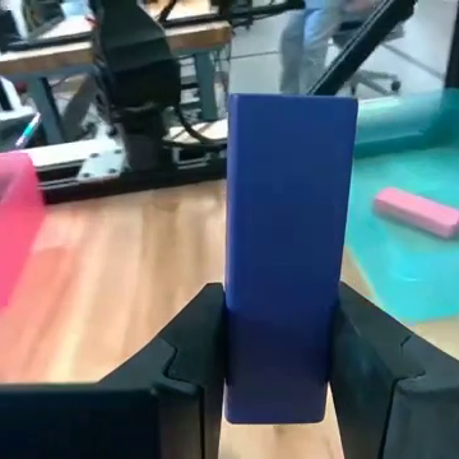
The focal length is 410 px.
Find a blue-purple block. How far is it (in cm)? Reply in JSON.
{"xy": [290, 157], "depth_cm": 8.0}
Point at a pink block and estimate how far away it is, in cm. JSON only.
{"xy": [426, 214], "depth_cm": 35.6}
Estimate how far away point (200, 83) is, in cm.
166.6
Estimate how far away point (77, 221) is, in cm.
45.4
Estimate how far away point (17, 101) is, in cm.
350.4
